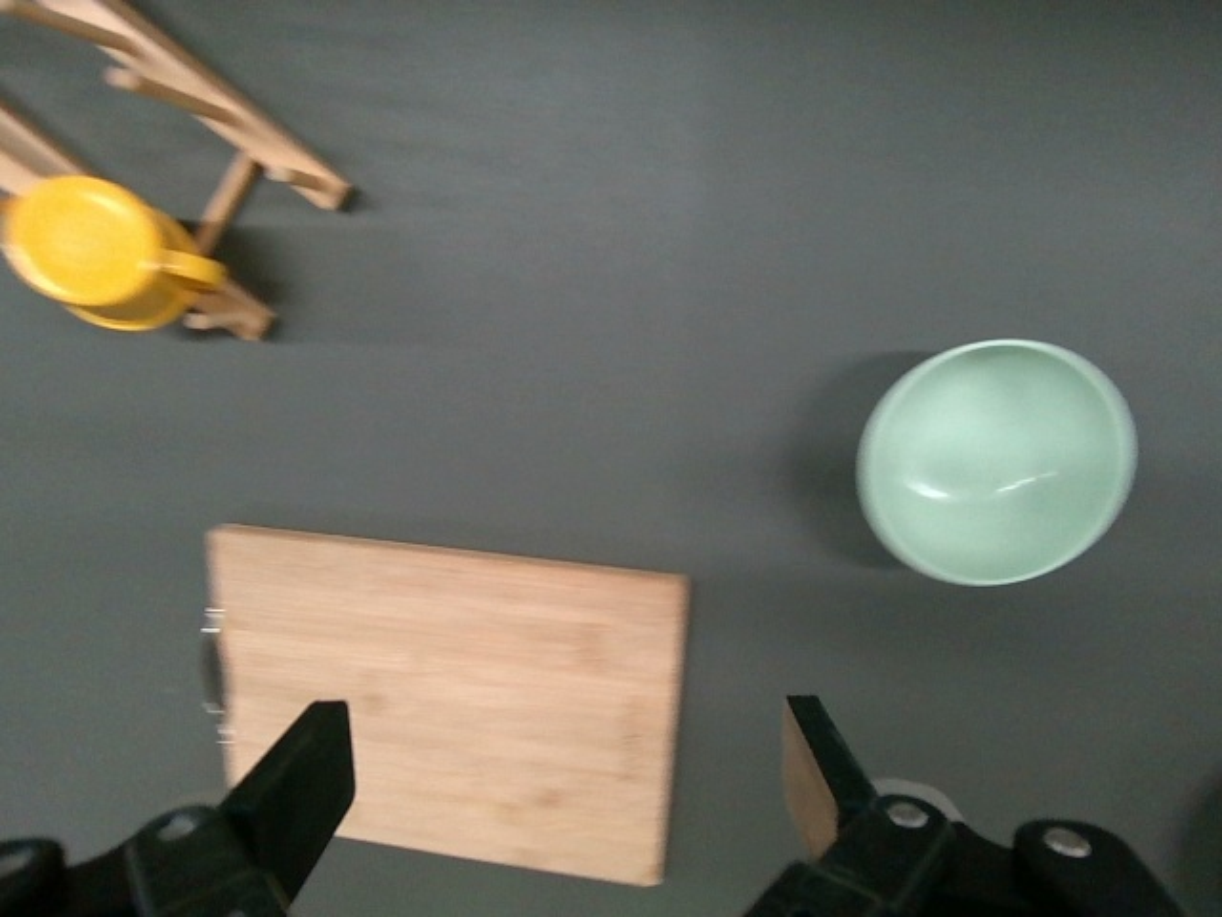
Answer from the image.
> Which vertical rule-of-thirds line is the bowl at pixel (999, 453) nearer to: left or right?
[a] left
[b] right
b
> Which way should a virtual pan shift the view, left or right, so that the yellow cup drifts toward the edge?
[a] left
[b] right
b
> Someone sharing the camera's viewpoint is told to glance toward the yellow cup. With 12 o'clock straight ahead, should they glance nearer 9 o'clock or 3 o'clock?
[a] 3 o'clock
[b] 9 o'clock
b
